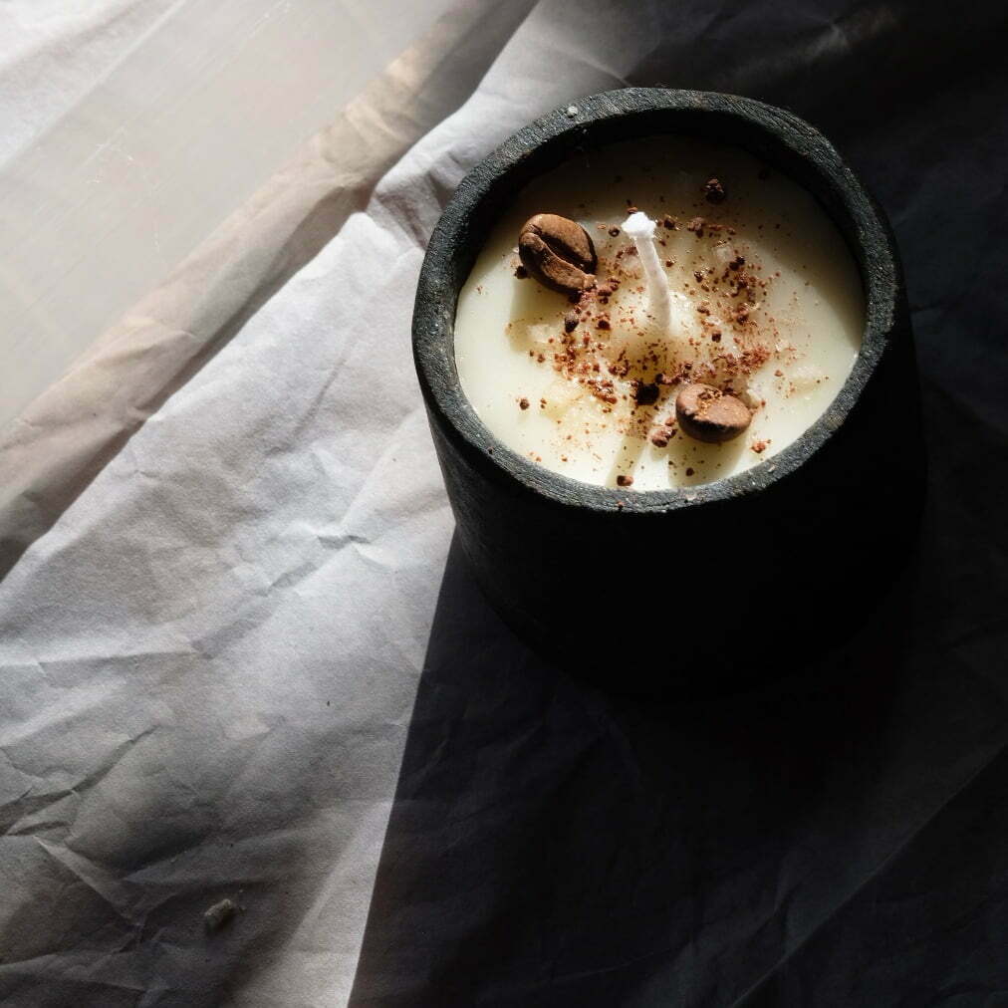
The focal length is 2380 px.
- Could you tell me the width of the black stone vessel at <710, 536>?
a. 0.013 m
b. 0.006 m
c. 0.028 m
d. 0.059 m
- d. 0.059 m
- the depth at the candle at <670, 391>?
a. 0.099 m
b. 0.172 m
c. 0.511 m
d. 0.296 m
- d. 0.296 m
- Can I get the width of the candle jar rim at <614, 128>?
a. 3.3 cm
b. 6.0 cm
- b. 6.0 cm
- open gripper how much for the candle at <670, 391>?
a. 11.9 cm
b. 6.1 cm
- b. 6.1 cm
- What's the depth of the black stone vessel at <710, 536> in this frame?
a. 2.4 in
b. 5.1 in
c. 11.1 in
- c. 11.1 in
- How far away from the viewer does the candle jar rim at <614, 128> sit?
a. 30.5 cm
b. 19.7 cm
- a. 30.5 cm
